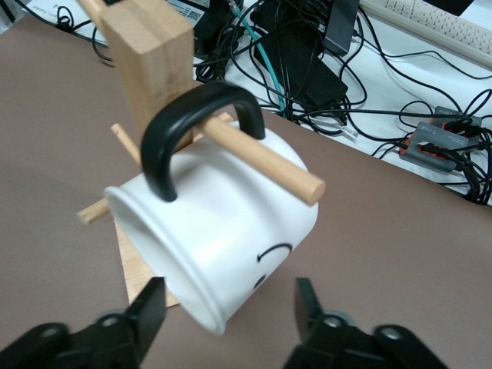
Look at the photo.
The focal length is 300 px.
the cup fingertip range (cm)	5.4
